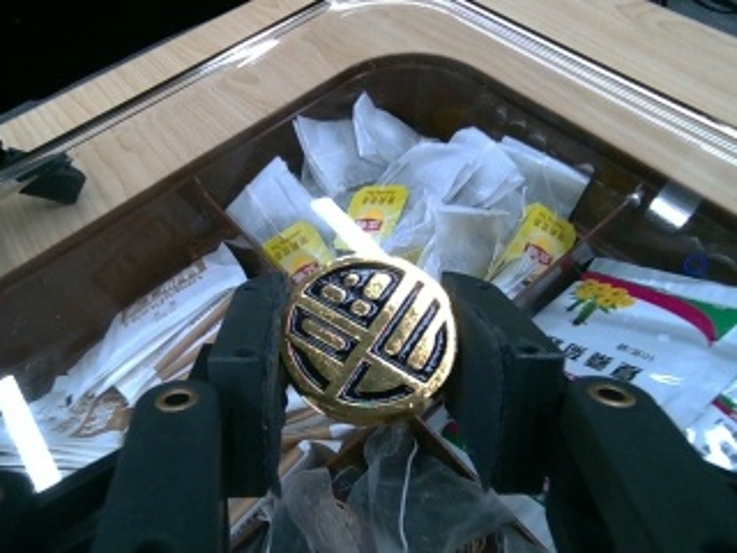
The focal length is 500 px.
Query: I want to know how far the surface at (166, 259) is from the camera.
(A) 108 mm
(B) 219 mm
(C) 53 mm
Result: (B)
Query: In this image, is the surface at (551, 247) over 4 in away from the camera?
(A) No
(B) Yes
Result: (B)
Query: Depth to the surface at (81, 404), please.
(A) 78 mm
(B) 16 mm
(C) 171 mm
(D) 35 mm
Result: (C)
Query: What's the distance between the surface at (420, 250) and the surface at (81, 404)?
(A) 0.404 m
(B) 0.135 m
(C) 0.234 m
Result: (B)
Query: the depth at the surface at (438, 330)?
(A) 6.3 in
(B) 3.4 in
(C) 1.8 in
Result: (B)
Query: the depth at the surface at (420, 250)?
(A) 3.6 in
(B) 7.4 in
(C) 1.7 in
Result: (B)
